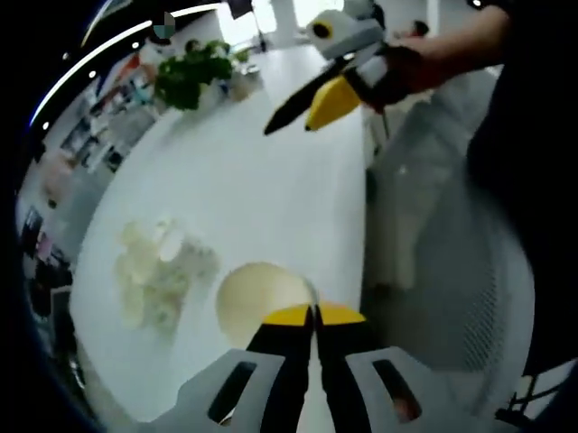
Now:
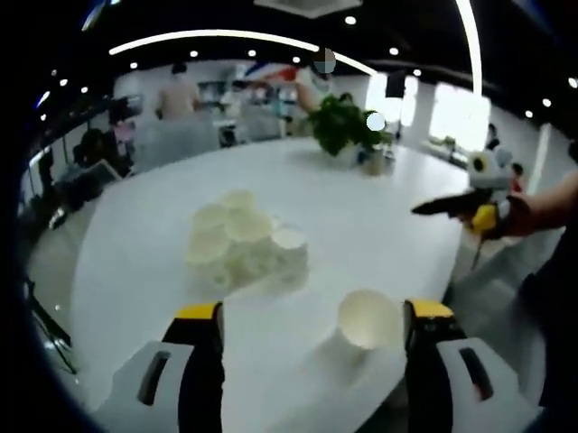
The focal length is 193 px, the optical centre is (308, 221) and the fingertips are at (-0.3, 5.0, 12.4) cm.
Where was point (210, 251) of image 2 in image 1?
[137, 304]
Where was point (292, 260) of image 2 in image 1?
[185, 262]
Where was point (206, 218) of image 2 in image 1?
[121, 273]
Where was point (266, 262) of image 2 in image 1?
[178, 273]
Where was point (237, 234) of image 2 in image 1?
[139, 274]
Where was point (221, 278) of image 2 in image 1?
[163, 314]
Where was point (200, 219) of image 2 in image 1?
[119, 277]
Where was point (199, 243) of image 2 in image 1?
[129, 300]
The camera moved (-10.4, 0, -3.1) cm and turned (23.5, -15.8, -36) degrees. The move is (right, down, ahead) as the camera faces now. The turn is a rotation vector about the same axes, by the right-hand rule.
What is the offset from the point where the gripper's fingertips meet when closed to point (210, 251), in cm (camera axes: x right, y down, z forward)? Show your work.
Match in image 1: (137, 304)
Lens distortion: too large to triangulate
Estimated depth ≈ 23.1 cm
Right of the camera ≈ -13.1 cm
Down from the camera ≈ 4.0 cm
From the fingertips = (right, down, depth) − fingertips = (-13.1, 4.0, 23.1) − (-0.3, 5.0, 12.4) = (-12.8, -1.0, 10.7) cm
Between the fingers? no
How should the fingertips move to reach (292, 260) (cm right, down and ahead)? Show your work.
Match in image 1: (185, 262)
Lens distortion: too large to triangulate
Estimated depth ≈ 25.8 cm
Right of the camera = (x − centre x) × depth / focal length = (292 − 308) × 25.8 / 193 = -2.1 cm
Down from the camera = (y − centre y) × depth / focal length = (260 − 221) × 25.8 / 193 = 5.2 cm
From the fingertips = (right, down, depth) − fingertips = (-2.1, 5.2, 25.8) − (-0.3, 5.0, 12.4) = (-1.8, 0.2, 13.4) cm
Between the fingers? no
